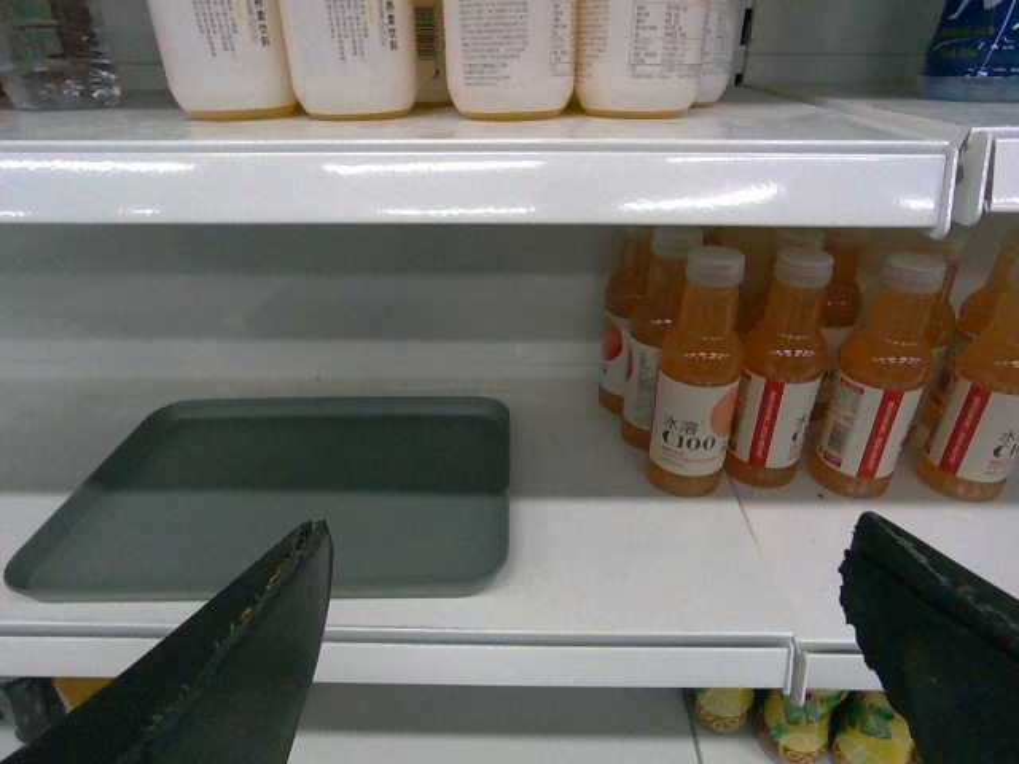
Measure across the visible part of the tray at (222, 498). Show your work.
Actual size: about 35.1 cm
Edge pixels: (68, 501), (507, 495)
Size in pixels = sqrt((507 - 68)^2 + (501 - 495)^2) = 439 px
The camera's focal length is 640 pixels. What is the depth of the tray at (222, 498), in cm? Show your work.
Distance from the camera = focal length * actual size / size in pixels = 640 * 35.1 / 439 = 51.2 cm
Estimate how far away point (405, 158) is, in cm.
26.9
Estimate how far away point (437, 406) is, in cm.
63.7
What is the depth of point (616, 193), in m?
0.273
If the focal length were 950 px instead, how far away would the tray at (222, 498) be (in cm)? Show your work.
Distance from the camera = focal length * actual size / size in pixels = 950 * 35.1 / 439 = 76.0 cm
